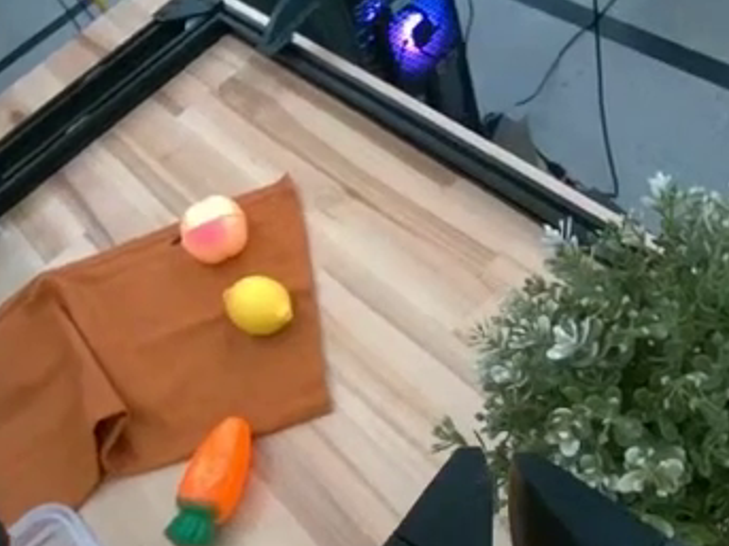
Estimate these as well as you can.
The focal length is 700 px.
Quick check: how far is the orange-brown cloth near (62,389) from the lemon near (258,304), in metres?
It comes to 0.184 m.
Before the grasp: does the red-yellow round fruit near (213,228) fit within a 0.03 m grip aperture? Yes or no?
no
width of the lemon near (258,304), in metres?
It's about 0.051 m across.
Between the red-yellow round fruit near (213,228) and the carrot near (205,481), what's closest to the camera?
The carrot is the nearer one.
